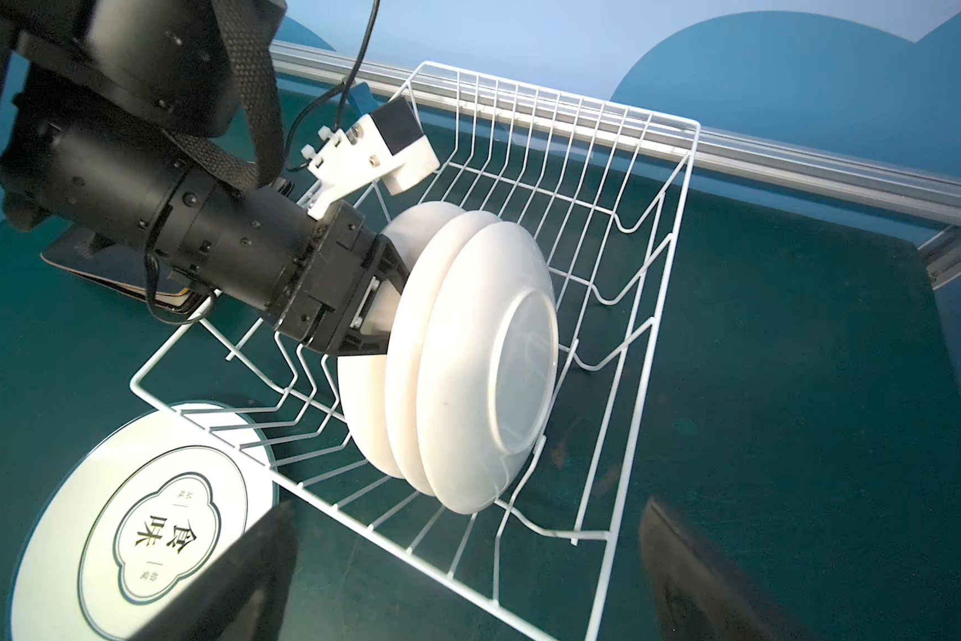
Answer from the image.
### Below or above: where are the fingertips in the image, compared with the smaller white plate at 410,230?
below

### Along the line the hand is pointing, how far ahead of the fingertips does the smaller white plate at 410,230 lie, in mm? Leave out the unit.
173

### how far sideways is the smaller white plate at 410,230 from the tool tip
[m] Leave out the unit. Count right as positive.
-0.029

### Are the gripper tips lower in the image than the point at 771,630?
no

